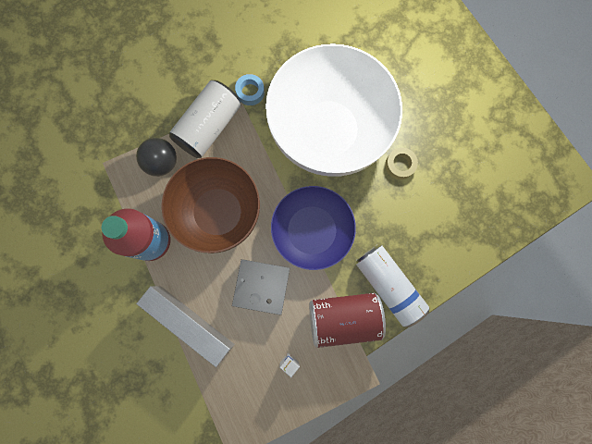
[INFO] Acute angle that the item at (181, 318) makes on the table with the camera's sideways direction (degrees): 37°
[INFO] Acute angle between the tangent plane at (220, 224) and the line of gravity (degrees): 90°
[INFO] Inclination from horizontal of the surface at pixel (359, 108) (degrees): 36°
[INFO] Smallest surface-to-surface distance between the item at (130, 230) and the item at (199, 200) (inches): 0.5 inches
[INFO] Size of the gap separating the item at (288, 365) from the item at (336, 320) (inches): 1.5 inches
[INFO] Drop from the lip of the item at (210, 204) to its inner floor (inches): 2.6 inches
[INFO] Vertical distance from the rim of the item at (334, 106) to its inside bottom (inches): 3.5 inches
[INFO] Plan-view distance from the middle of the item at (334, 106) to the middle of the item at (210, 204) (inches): 9.7 inches
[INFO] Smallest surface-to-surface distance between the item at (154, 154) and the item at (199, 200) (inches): 1.1 inches
